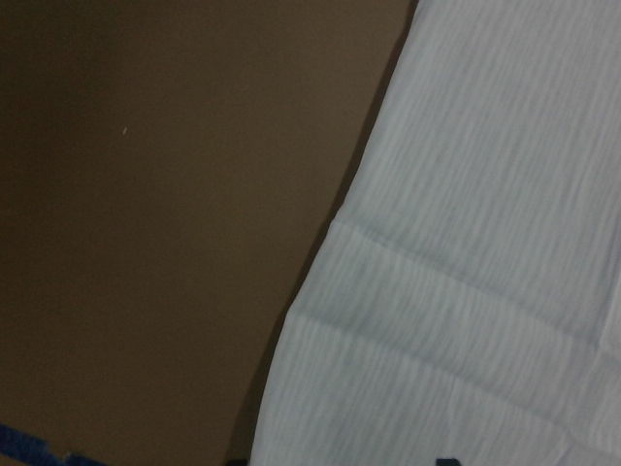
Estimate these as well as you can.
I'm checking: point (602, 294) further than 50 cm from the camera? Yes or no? No
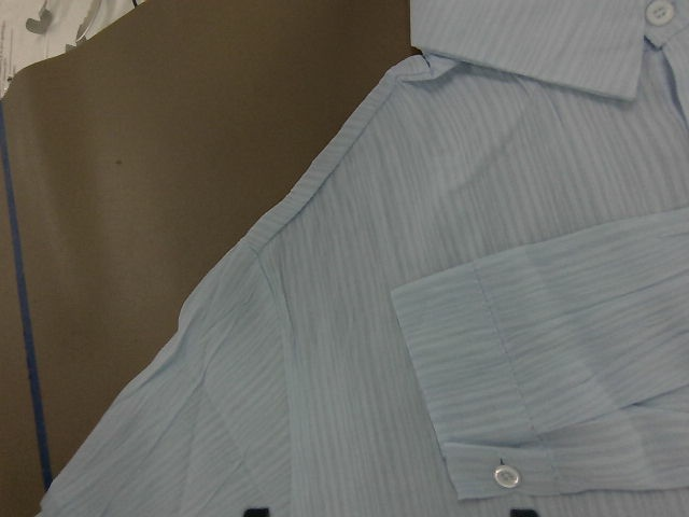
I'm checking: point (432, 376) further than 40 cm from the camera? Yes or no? No
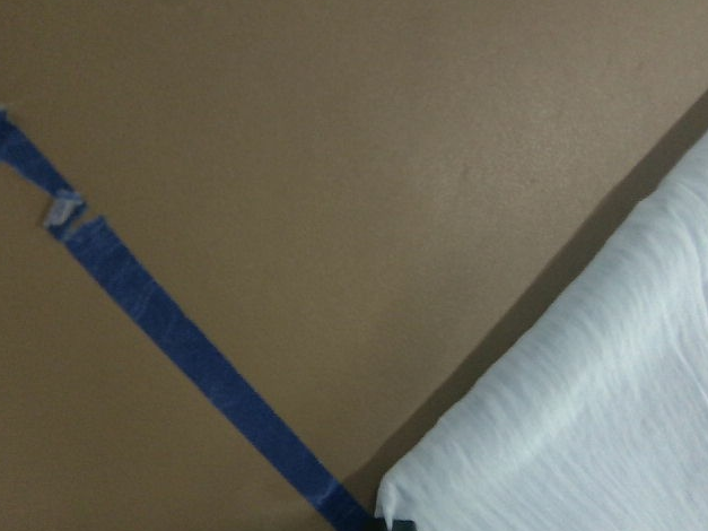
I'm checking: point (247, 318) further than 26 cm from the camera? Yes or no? No
